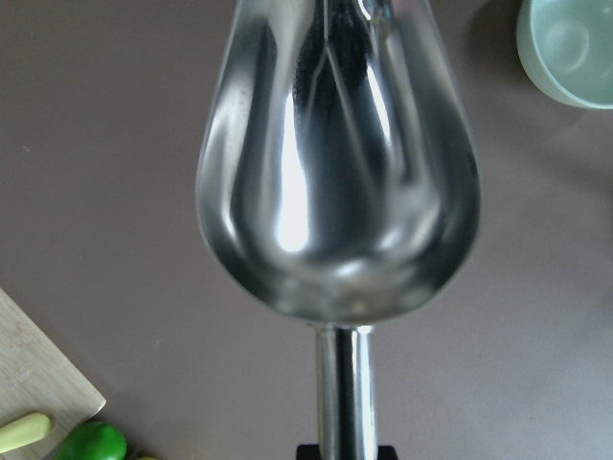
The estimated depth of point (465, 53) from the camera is 39.2 centimeters.
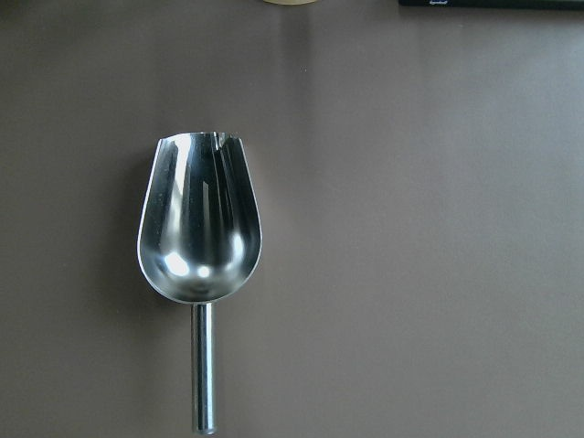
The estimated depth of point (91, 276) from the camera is 36.3 centimeters.
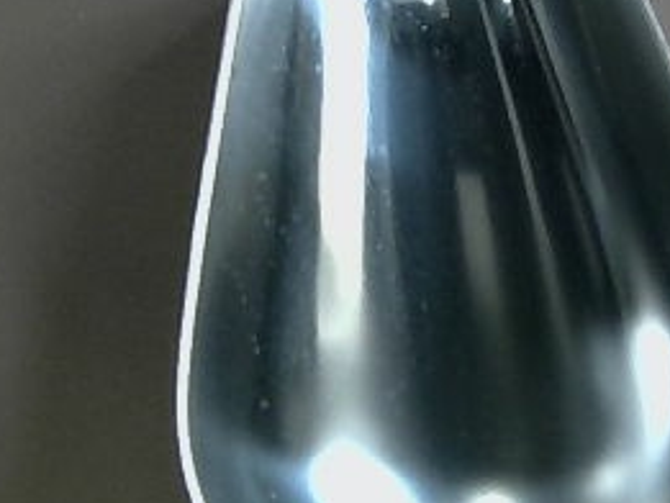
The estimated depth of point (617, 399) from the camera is 21.6 centimeters.
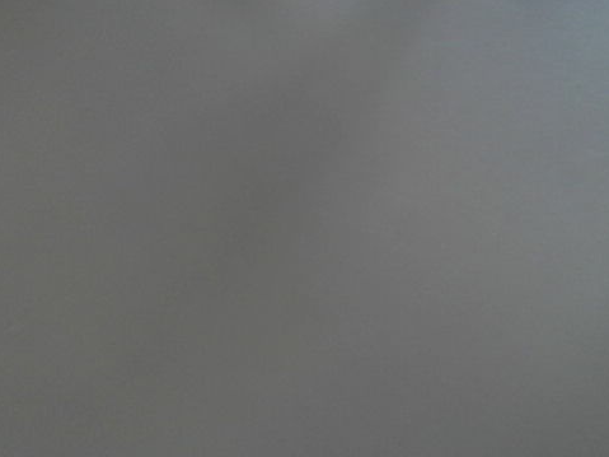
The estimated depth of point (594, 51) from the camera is 35.0 centimeters.
